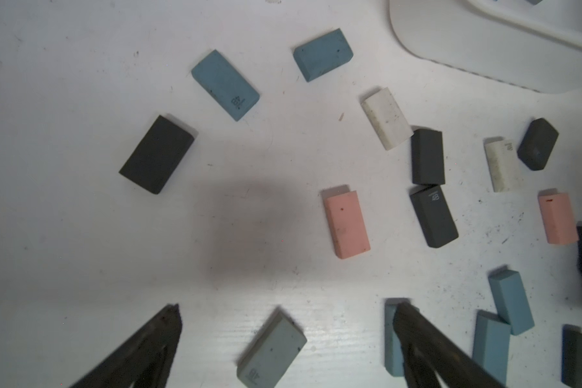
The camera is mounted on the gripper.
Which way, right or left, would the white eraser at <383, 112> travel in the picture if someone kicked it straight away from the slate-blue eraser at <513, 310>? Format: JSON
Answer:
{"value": "left"}
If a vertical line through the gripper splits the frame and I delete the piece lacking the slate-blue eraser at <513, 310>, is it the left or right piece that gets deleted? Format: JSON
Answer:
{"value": "left"}
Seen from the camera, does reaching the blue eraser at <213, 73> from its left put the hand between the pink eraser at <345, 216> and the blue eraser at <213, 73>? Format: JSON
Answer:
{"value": "no"}
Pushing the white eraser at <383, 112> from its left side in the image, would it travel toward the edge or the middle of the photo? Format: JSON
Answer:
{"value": "the edge"}
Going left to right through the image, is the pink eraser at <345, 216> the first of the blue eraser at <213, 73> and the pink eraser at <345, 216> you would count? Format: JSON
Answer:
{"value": "no"}
